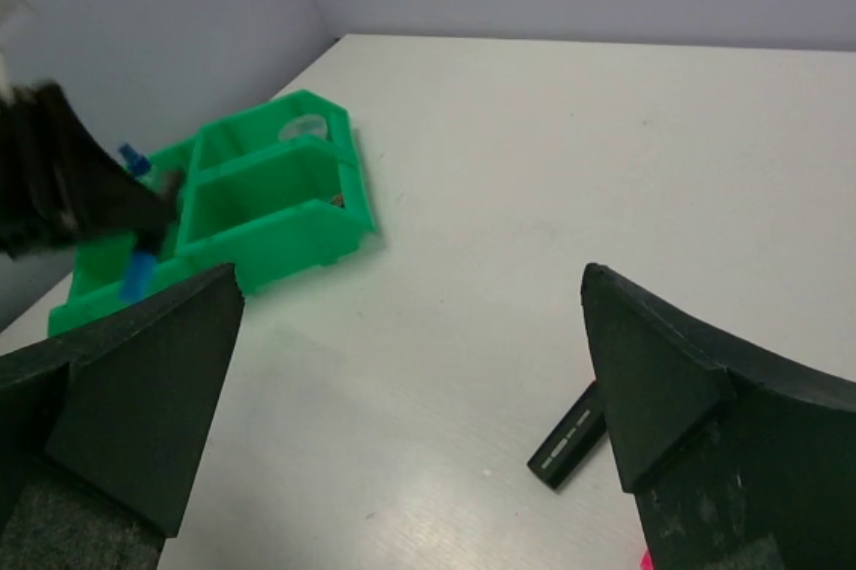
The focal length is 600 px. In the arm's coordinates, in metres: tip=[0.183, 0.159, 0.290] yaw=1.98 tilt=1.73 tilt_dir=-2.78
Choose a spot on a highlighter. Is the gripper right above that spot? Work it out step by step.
Highlighter: pixel (136, 274)
Spot straight below the gripper: below the picture
Offset right in the picture ≈ -0.244 m
Offset up in the picture ≈ 0.167 m
Picture right, in the arm's axes = (cos(yaw), sin(yaw)) = (cos(1.98), sin(1.98)) = (-0.398, 0.917)
Picture up, in the arm's axes = (-sin(yaw), cos(yaw)) = (-0.917, -0.398)
Move = offset right × picture right + offset up × picture up = -0.244 × (-0.398, 0.917) + 0.167 × (-0.917, -0.398) = (-0.056, -0.290) m
New position = tip + move = (0.183, 0.159) + (-0.056, -0.290) = (0.127, -0.131) m
Distance to move = √((-0.056)² + (-0.290)²) = 0.295 m
Lined up (within 0.02 m)? 0.295 ≥ 0.02, so no
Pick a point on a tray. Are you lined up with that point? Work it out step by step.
Tray: pixel (260, 223)
Spot straight below the gripper: below the picture
Offset right in the picture ≈ -0.231 m
Offset up in the picture ≈ 0.301 m
Picture right, in the arm's axes = (cos(yaw), sin(yaw)) = (cos(1.98), sin(1.98)) = (-0.398, 0.917)
Picture up, in the arm's axes = (-sin(yaw), cos(yaw)) = (-0.917, -0.398)
Move = offset right × picture right + offset up × picture up = -0.231 × (-0.398, 0.917) + 0.301 × (-0.917, -0.398) = (-0.184, -0.332) m
New position = tip + move = (0.183, 0.159) + (-0.184, -0.332) = (-0.001, -0.173) m
Distance to move = √((-0.184)² + (-0.332)²) = 0.380 m
Lined up (within 0.02 m)? 0.380 ≥ 0.02, so no
